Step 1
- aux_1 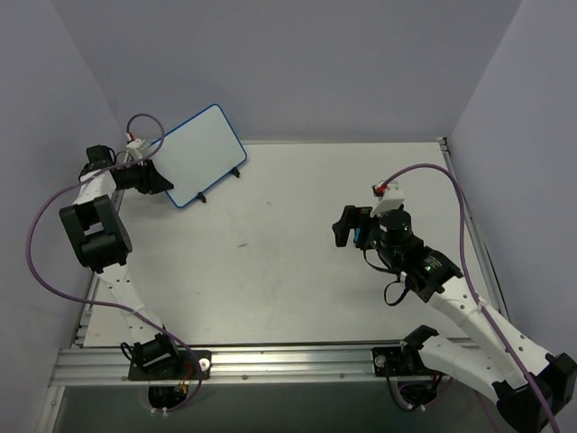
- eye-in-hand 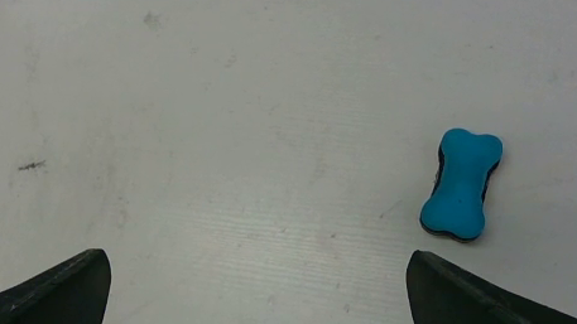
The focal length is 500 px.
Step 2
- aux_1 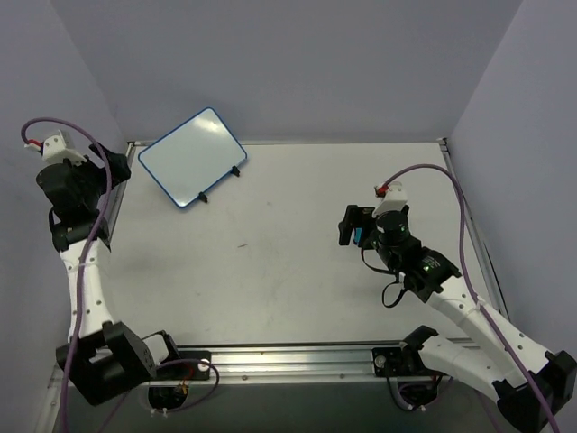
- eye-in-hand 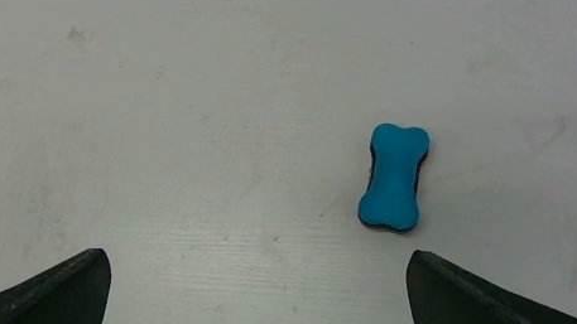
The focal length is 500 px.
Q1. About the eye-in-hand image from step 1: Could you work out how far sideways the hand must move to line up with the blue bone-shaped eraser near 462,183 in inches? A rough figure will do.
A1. 5 inches to the right

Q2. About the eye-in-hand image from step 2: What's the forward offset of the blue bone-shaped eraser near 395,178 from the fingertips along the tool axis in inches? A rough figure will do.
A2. 5 inches

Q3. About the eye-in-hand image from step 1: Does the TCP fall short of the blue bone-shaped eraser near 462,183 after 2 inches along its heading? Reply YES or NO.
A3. YES

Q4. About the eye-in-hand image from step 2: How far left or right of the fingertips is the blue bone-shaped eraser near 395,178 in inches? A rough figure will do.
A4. 4 inches to the right

